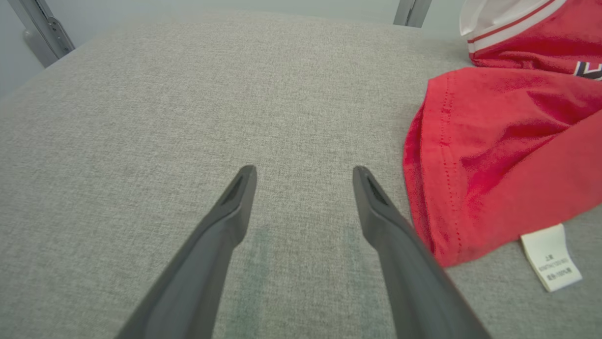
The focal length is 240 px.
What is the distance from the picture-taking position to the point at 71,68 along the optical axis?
23.1 centimetres

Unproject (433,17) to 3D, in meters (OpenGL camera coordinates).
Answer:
(0.335, 0.381, -0.581)

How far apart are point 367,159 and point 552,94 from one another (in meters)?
0.142

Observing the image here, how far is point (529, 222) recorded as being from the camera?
141 millimetres

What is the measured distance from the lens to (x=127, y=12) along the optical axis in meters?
0.601

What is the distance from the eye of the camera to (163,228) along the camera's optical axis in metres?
0.132

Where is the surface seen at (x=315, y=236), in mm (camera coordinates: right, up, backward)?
(8, -37, -133)

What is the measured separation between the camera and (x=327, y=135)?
0.176 meters

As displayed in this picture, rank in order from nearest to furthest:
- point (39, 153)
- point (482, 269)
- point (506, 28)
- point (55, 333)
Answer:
point (55, 333), point (482, 269), point (39, 153), point (506, 28)

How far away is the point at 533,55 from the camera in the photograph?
21.1 cm

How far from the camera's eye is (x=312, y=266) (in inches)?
4.92

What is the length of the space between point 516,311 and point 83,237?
0.230 metres

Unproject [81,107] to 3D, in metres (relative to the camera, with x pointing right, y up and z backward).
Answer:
(-0.180, 0.051, -0.187)

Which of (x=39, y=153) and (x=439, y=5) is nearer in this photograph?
(x=39, y=153)

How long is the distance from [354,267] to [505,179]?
11.3 cm

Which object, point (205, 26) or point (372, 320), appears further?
point (205, 26)

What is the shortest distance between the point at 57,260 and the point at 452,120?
240 mm

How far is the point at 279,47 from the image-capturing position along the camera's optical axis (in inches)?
10.03

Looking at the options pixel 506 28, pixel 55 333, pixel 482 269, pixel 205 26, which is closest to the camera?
pixel 55 333

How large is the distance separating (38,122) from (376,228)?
0.848 feet

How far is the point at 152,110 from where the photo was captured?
7.30 inches

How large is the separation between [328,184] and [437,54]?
22.7 centimetres

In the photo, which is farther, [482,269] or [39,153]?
[39,153]
